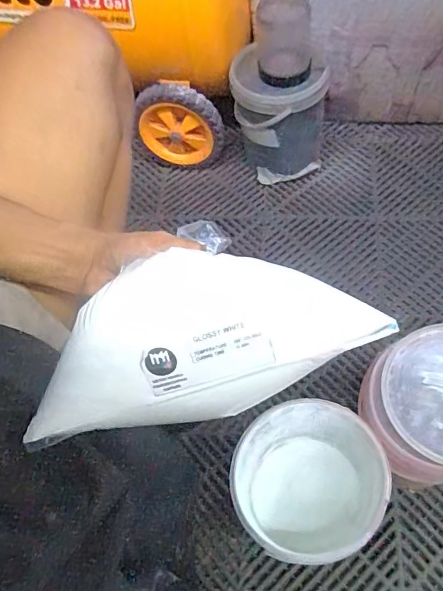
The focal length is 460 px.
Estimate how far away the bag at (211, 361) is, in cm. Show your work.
Endpoints: (48, 382), (398, 323)
Physical size ≈ 22.9 cm
Size in pixels = √((398 - 48)² + (382 - 323)²) = 355 px
Distance = focal length × physical size / size in pixels = 460 × 22.9 / 355 = 29.7 cm
